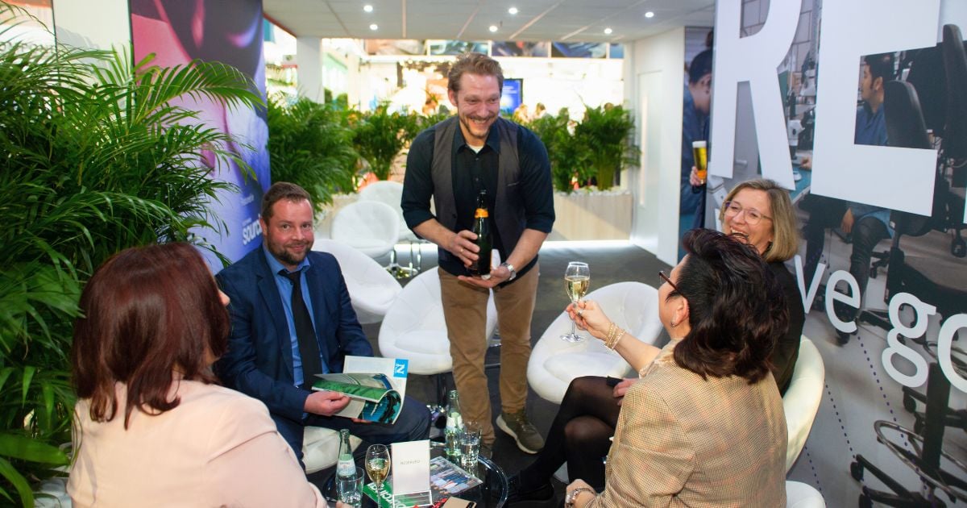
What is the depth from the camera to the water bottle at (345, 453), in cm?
210.2
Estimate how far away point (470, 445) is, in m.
2.352
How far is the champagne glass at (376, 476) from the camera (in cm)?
205.1
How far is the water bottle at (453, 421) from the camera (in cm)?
240.4
